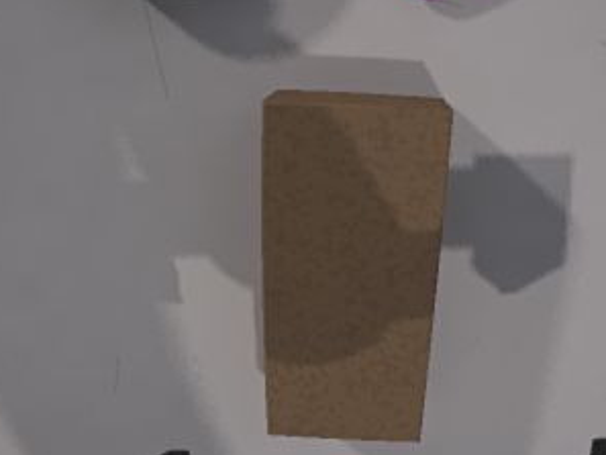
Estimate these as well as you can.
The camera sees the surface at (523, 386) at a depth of 20.4 centimetres.
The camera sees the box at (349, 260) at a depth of 16.7 centimetres.
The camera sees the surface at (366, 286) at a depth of 16.9 centimetres.
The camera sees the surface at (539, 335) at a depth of 19.7 centimetres.
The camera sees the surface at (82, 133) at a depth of 19.1 centimetres.
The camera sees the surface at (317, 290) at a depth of 17.1 centimetres.
